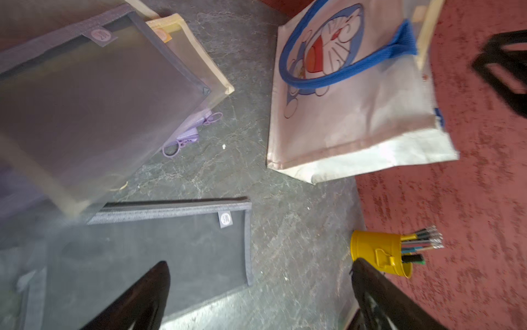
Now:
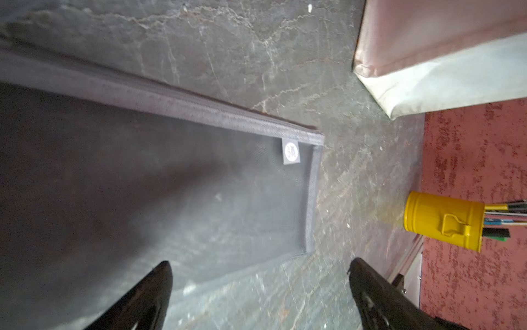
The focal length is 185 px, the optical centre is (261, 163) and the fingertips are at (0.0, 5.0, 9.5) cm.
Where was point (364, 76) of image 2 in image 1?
[276, 169]
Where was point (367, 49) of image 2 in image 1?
[275, 151]
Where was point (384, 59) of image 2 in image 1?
[285, 158]
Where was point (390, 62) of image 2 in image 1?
[290, 160]
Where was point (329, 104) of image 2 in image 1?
[250, 196]
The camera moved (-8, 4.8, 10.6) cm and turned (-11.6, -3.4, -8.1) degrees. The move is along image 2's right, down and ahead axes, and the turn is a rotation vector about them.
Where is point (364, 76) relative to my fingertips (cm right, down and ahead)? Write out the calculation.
Match in image 1: (276, 169)
Lens distortion: small
Without the rotation = (276, 169) rotated by (11.6, 3.4, 8.1) degrees = (289, 134)
Disparity in x = 289 - 364 = -75 px
Pixels from centre = 289 - 261 = 28 px
Depth = (focal length * move right - pixels from centre * move ahead) / disparity = (185 * (-8) - 28 * 10.6) / (-75) = (-1480 - 296.8) / (-75) = -1776.8 / (-75) = 23.7 cm
Right of the camera ≈ 13.2 cm
Down from the camera ≈ -10.4 cm
Offset = (right, down, depth) - fingertips = (13.2, -10.4, 23.7) - (0.0, 5.0, 9.5) = (13.2, -15.4, 14.2) cm
Between the fingers? no
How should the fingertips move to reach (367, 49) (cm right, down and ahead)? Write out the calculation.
Match in image 1: (275, 151)
Lens distortion: small
Without the rotation = (275, 151) rotated by (11.6, 3.4, 8.1) degrees = (291, 115)
Disparity in x = 291 - 367 = -76 px
Pixels from centre = 291 - 261 = 30 px
Depth = (focal length * move right - pixels from centre * move ahead) / disparity = (185 * (-8) - 30 * 10.6) / (-76) = (-1480 - 318) / (-76) = -1798 / (-76) = 23.7 cm
Right of the camera ≈ 13.6 cm
Down from the camera ≈ -13.6 cm
Offset = (right, down, depth) - fingertips = (13.6, -13.6, 23.7) - (0.0, 5.0, 9.5) = (13.6, -18.6, 14.2) cm
Between the fingers? no
